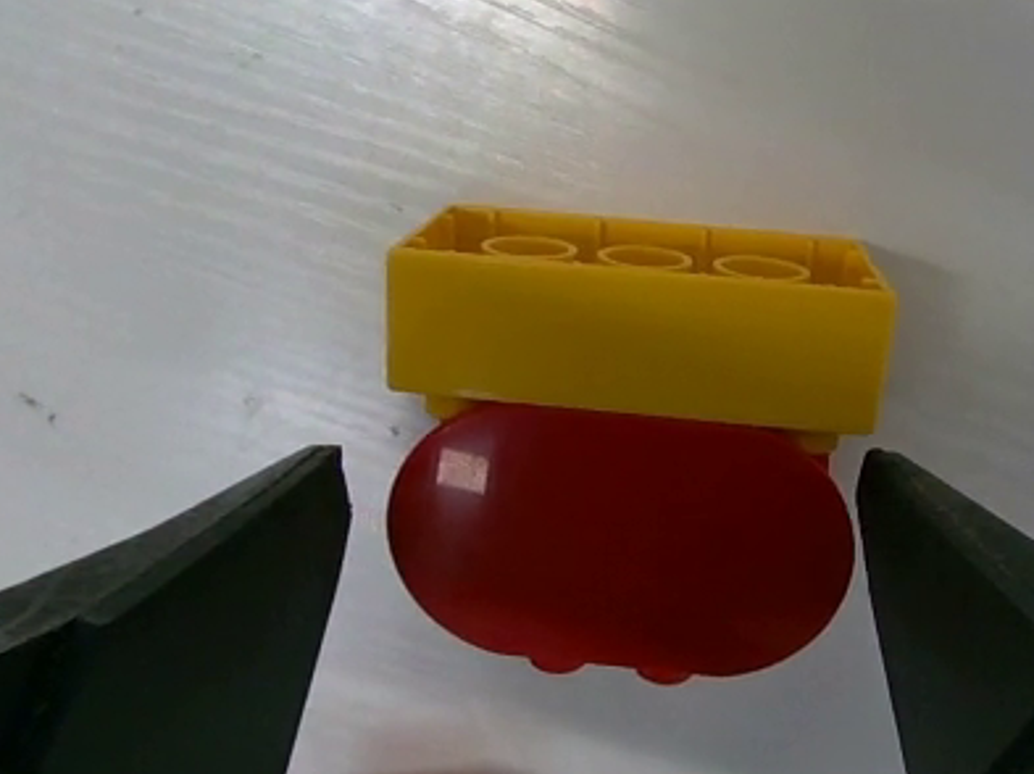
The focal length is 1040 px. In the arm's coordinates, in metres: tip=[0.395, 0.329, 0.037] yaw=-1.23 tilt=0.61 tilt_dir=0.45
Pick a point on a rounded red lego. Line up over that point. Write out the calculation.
Rounded red lego: pixel (672, 548)
Spot straight below the gripper: (597, 475)
Offset right in the picture ≈ 0.012 m
Offset up in the picture ≈ -0.003 m
Picture right, in the arm's axes = (cos(yaw), sin(yaw)) = (cos(-1.23), sin(-1.23)) = (0.334, -0.942)
Picture up, in the arm's axes = (-sin(yaw), cos(yaw)) = (0.942, 0.334)
Move = offset right × picture right + offset up × picture up = 0.012 × (0.334, -0.942) + (-0.003) × (0.942, 0.334) = (0.001, -0.012) m
Target = tip + move = (0.395, 0.329) + (0.001, -0.012) = (0.396, 0.317) m
Length of the move = √(0.001² + (-0.012)²) = 0.012 m
Already lined up (within 0.02 m)? 0.012 < 0.02, so yes
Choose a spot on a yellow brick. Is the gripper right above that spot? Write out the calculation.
Yellow brick: pixel (735, 325)
Spot straight below the gripper: (597, 475)
Offset right in the picture ≈ 0.019 m
Offset up in the picture ≈ 0.026 m
Picture right, in the arm's axes = (cos(yaw), sin(yaw)) = (cos(-1.23), sin(-1.23)) = (0.334, -0.942)
Picture up, in the arm's axes = (-sin(yaw), cos(yaw)) = (0.942, 0.334)
Move = offset right × picture right + offset up × picture up = 0.019 × (0.334, -0.942) + 0.026 × (0.942, 0.334) = (0.031, -0.009) m
Target = tip + move = (0.395, 0.329) + (0.031, -0.009) = (0.426, 0.320) m
Length of the move = √(0.031² + (-0.009)²) = 0.032 m
Lined up (within 0.02 m)? 0.032 ≥ 0.02, so no
